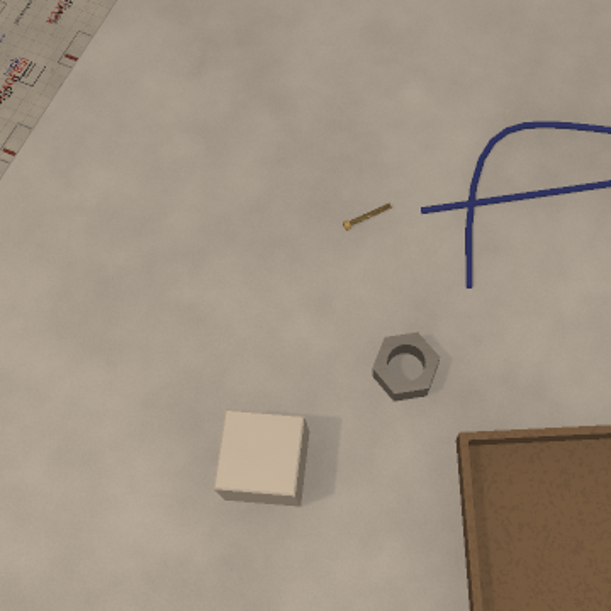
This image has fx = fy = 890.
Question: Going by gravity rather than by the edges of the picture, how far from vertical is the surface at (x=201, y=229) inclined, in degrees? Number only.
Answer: 90

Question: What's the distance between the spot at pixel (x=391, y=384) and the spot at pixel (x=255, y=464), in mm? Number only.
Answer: 68

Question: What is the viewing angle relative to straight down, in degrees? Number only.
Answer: 21

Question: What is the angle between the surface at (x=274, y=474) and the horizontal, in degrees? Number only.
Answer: 0

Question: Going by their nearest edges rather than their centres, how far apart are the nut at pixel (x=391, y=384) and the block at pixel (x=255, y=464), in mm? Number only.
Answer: 37

